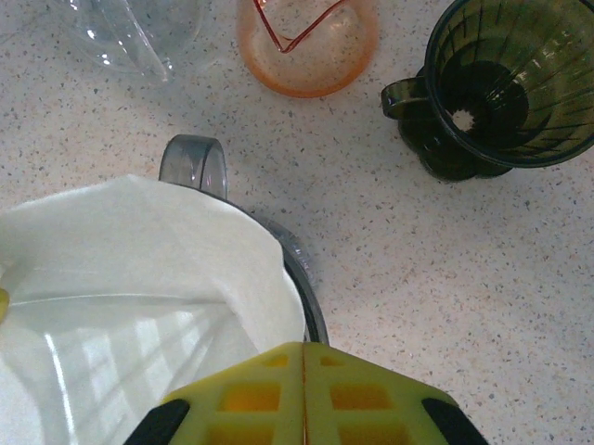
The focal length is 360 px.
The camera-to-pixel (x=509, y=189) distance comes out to 27.0 cm.
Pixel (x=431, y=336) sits 26.7 cm from the camera.
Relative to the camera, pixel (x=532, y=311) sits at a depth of 26.5 cm.
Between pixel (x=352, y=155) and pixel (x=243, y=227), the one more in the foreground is pixel (x=243, y=227).
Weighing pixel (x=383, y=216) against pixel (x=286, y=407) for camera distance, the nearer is pixel (x=286, y=407).
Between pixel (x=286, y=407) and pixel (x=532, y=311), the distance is 27.0 cm.
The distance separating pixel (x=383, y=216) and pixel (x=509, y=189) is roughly 9.6 cm.
